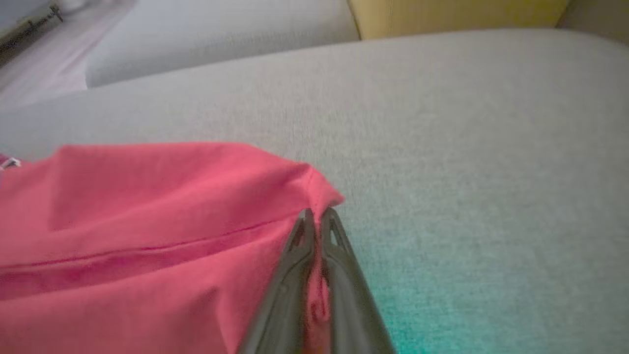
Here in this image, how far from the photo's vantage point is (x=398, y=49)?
0.820 feet

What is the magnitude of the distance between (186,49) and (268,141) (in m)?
0.388

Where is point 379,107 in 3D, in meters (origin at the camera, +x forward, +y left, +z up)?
(0.188, -0.050, 0.070)

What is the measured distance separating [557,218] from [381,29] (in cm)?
39.3

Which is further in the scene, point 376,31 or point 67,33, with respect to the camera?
point 67,33

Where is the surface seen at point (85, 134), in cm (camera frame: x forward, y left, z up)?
(21.7, 21.3, 5.8)

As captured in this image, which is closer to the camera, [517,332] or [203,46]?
[517,332]

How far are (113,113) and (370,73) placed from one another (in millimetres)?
254

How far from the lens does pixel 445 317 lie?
0.349ft

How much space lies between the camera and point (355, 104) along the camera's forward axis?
0.629 feet

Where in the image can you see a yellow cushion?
[442, 16]

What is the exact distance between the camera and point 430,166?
0.150 metres

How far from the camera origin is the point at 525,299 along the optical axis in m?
0.106

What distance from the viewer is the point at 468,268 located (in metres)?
0.116

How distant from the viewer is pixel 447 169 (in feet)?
0.485

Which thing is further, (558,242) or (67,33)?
(67,33)

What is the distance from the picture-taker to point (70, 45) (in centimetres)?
161.3

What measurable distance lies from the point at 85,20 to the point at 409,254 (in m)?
3.172
